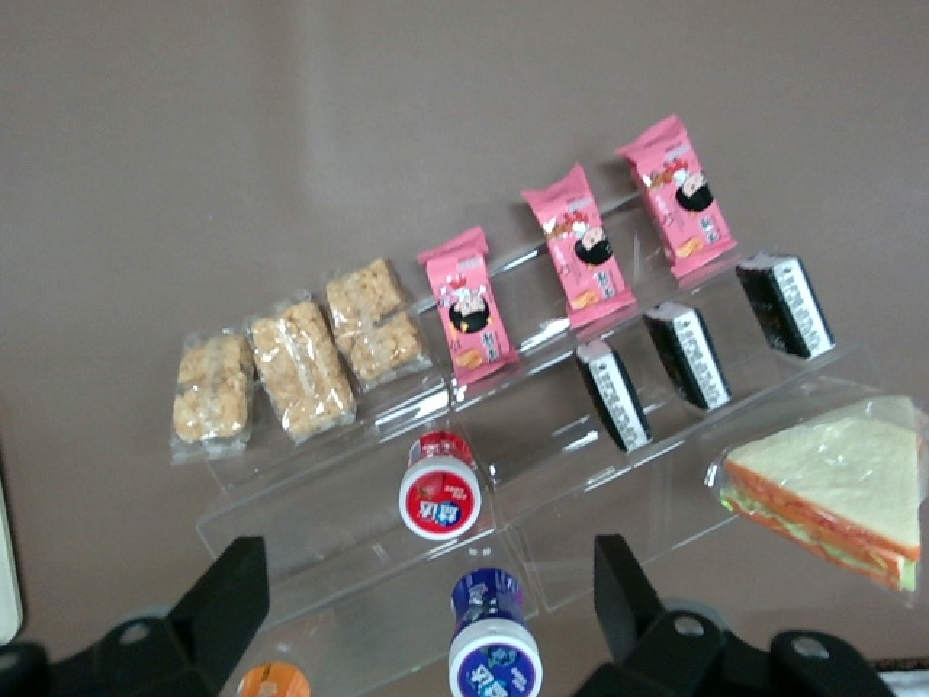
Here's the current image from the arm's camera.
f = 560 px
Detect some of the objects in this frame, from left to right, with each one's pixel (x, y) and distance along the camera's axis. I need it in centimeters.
- clear plastic display stand: [360, 601], 56.2 cm
- pink snack package: [457, 273], 45.8 cm
- white plastic object: [481, 635], 32.6 cm
- blue bottle: [492, 652], 32.3 cm
- pink snack package: [588, 270], 46.2 cm
- pink snack package: [672, 183], 45.9 cm
- wrapped sandwich: [845, 484], 33.3 cm

